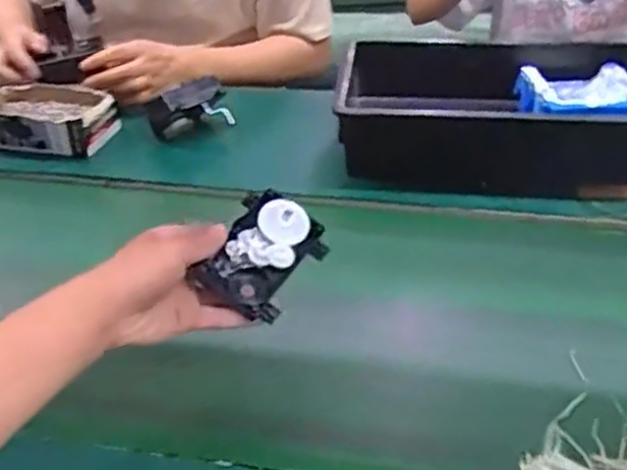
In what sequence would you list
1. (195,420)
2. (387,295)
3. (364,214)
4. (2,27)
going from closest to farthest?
(195,420), (387,295), (364,214), (2,27)

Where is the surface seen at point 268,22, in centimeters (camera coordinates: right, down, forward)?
(-7.9, -36.9, 131.4)

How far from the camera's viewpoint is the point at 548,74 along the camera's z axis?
107.6 cm

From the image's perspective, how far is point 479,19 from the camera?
5.350 feet

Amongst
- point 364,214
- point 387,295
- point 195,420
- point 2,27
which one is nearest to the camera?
point 195,420

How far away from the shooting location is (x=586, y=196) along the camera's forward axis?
0.915m

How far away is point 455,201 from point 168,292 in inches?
16.61

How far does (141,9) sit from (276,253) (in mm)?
862

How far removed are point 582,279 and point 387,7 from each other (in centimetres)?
112.2

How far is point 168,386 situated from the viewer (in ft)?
2.107

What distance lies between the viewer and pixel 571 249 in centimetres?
79.3

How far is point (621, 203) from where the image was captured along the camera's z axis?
0.885 meters

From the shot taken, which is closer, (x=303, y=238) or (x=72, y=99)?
(x=303, y=238)

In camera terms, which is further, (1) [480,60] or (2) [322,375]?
(1) [480,60]

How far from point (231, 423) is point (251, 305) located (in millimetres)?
101

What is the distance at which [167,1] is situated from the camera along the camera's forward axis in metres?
1.296

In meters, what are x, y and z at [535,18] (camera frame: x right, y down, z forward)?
(0.412, -0.401, 1.412)

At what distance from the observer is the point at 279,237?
2.009ft

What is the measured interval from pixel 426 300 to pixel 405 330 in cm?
4.0

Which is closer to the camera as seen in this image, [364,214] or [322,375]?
[322,375]

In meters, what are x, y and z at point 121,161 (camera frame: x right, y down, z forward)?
(-0.256, -0.098, 1.007)

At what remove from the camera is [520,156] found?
3.013 feet

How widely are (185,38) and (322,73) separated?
10.26 inches
